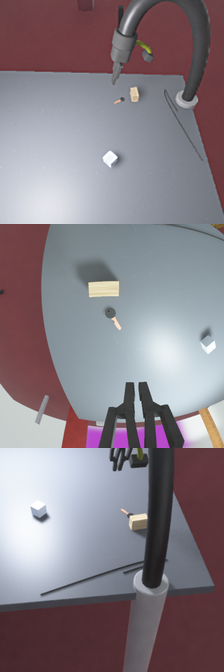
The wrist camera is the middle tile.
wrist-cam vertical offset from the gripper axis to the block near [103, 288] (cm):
up: 12.2
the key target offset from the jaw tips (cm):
left: 4.3, up: 7.0, forward: 12.5
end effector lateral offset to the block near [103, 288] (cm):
left: 5.0
